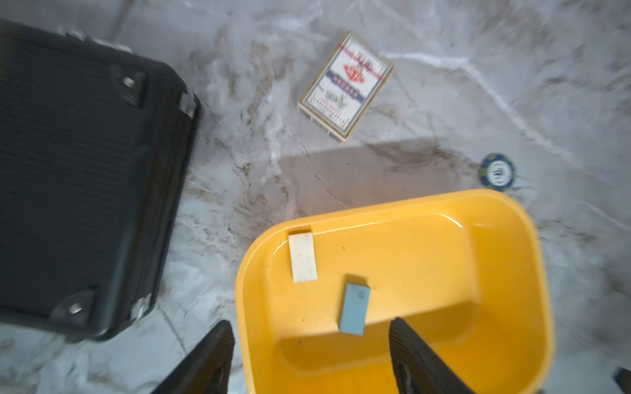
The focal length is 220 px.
If the poker chip at pixel [497, 171] is nudged a bit to the left in the camera view, does the horizontal gap between it and the white eraser at pixel [302, 257] shrink? -> yes
Should the gripper head left in the camera's view if it wants to get sideways closer to the poker chip at pixel [497, 171]? -> no
If the goal is to get the flat black case at pixel [85, 177] farther from the photo's vertical midline, should I tap its left or right side? -> right
